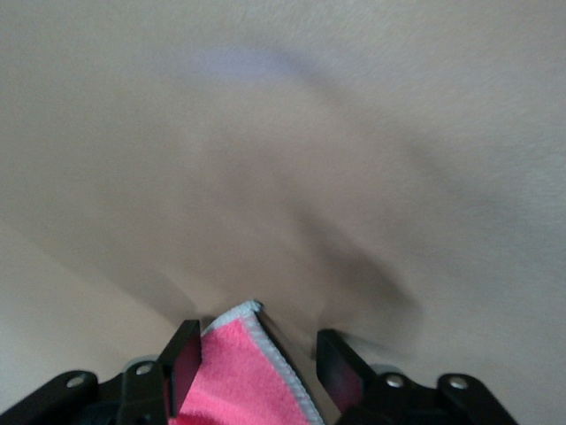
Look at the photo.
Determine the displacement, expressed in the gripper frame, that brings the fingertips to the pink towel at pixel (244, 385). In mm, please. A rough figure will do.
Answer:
In the end effector's own frame, reaching the pink towel at pixel (244, 385) takes a move of 7 millimeters to the left, 11 millimeters down and 20 millimeters back.
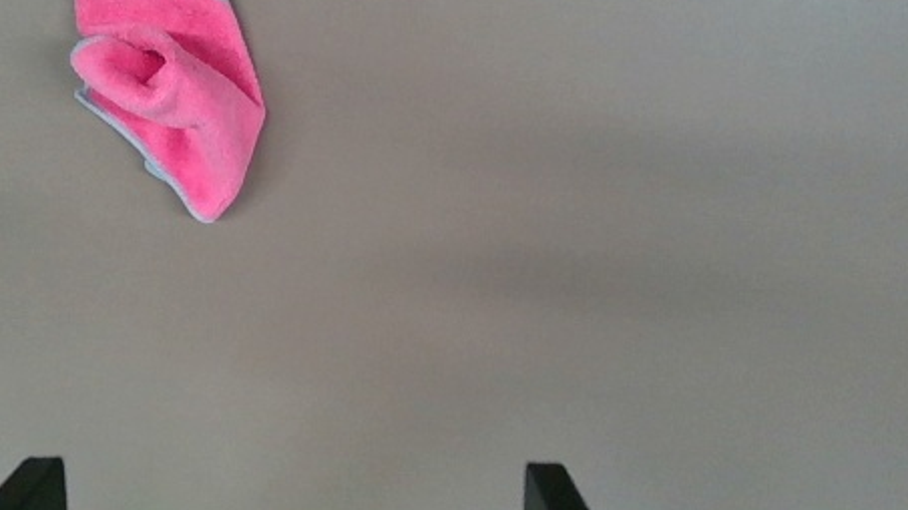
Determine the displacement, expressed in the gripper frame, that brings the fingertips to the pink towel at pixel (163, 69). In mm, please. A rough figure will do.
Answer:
In the end effector's own frame, reaching the pink towel at pixel (163, 69) takes a move of 98 millimeters to the left, 100 millimeters up and 305 millimeters forward.
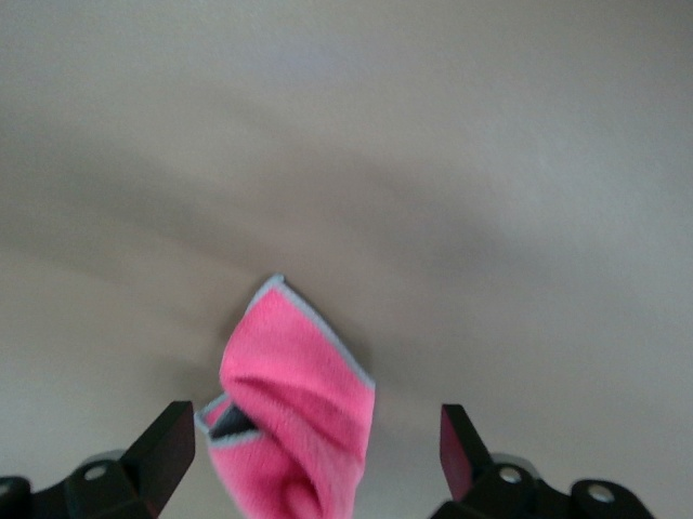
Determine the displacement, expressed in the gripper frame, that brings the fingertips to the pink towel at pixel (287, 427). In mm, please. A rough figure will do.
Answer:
In the end effector's own frame, reaching the pink towel at pixel (287, 427) takes a move of 24 millimeters to the left, 44 millimeters down and 70 millimeters forward.
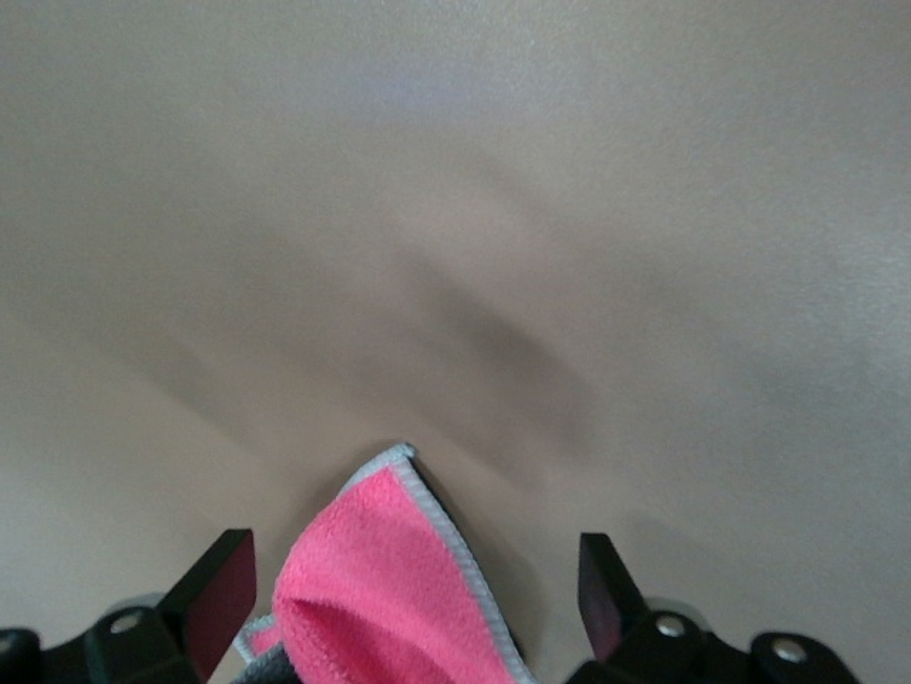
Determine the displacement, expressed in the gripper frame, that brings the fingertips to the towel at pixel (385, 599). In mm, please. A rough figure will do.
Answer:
In the end effector's own frame, reaching the towel at pixel (385, 599) takes a move of 16 millimeters to the left, 37 millimeters down and 32 millimeters forward.
